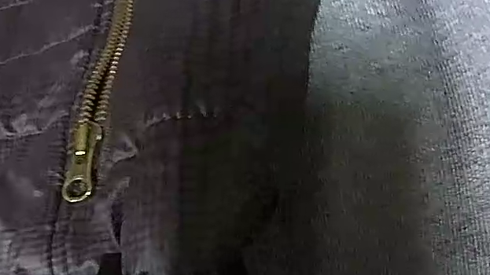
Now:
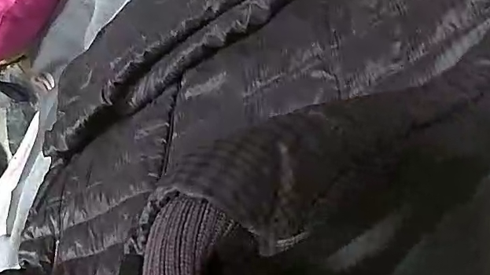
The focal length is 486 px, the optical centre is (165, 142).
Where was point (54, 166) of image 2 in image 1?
out of view
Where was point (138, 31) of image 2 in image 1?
out of view
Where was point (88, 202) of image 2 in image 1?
out of view
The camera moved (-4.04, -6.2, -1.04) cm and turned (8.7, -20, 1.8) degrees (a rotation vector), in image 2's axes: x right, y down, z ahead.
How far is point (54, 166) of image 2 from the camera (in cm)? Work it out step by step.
Match in image 1: out of view, so can't triangulate
Depth ≈ 55.9 cm
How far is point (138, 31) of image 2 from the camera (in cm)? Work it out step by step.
Match in image 1: out of view, so can't triangulate
Depth ≈ 44.5 cm
